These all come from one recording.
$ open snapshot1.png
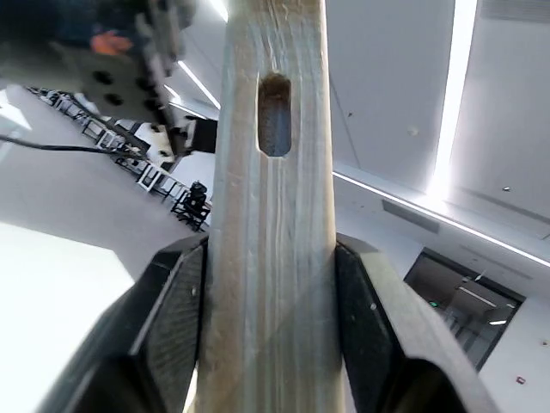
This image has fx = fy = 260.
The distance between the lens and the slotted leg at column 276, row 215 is 8.7 cm.
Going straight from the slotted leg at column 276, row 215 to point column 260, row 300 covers 2.8 cm.
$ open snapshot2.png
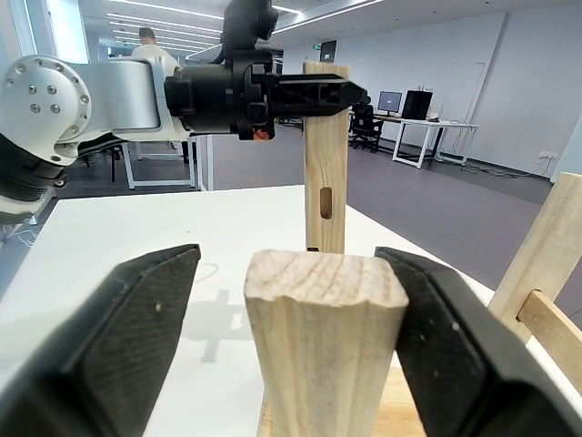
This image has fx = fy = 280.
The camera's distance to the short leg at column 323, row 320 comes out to 7.0 cm.
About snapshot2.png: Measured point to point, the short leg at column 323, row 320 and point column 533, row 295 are 23.0 cm apart.
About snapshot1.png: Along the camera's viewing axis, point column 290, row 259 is 8.3 cm out.
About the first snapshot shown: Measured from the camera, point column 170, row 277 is 6.3 cm away.
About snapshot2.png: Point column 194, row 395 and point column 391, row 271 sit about 25.6 cm from each other.
